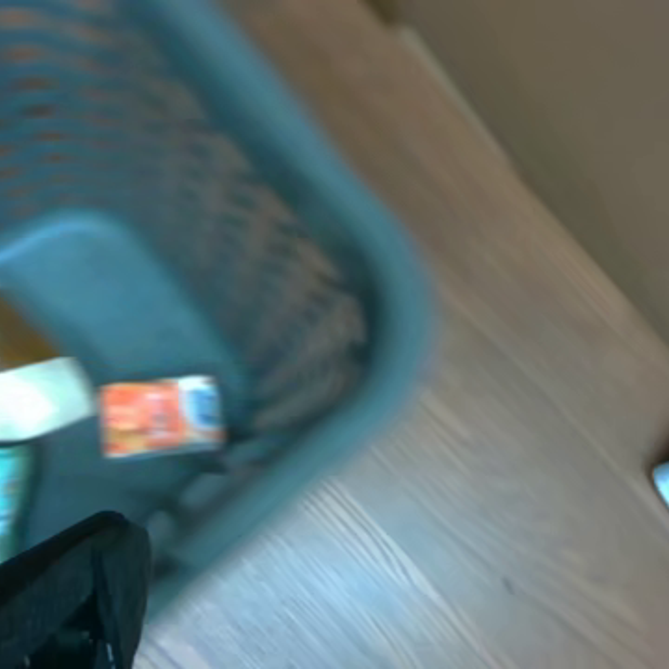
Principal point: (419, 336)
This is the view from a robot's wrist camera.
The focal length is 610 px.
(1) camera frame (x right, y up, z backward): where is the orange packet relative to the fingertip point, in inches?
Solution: (-7.0, -0.9, -12.8)
